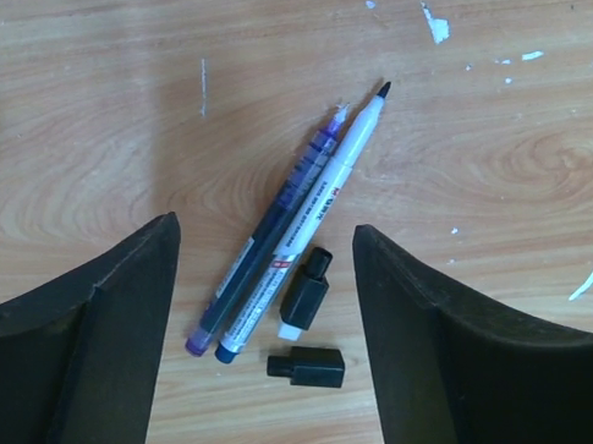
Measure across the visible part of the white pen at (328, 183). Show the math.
Real size ~ 13.4 cm
Edges: (223, 361), (389, 82)
Size in the image = sqrt((389 - 223)**2 + (361 - 82)**2) = 325 px
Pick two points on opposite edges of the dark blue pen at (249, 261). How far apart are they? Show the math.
Real size ~ 12.1 cm
Edges: (191, 354), (346, 109)
Size in the image = sqrt((346 - 191)**2 + (354 - 109)**2) = 290 px
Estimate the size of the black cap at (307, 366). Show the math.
Real size ~ 3.3 cm
Edges: (268, 364), (344, 369)
Size in the image = sqrt((344 - 268)**2 + (369 - 364)**2) = 76 px
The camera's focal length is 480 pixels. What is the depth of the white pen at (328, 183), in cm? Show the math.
Depth = focal length * real size / size in the image = 480 * 13.4 / 325 = 19.8 cm
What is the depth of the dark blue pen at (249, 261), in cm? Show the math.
Depth = focal length * real size / size in the image = 480 * 12.1 / 290 = 20.0 cm
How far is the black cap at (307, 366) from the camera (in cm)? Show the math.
Depth = focal length * real size / size in the image = 480 * 3.3 / 76 = 20.8 cm
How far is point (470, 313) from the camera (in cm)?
7.8
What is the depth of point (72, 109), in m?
0.18
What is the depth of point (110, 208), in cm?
19.3
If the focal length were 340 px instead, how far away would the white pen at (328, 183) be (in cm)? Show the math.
Depth = focal length * real size / size in the image = 340 * 13.4 / 325 = 14.0 cm
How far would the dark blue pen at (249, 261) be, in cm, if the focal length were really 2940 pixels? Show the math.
Depth = focal length * real size / size in the image = 2940 * 12.1 / 290 = 122.7 cm
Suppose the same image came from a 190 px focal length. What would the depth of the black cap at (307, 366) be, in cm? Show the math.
Depth = focal length * real size / size in the image = 190 * 3.3 / 76 = 8.2 cm
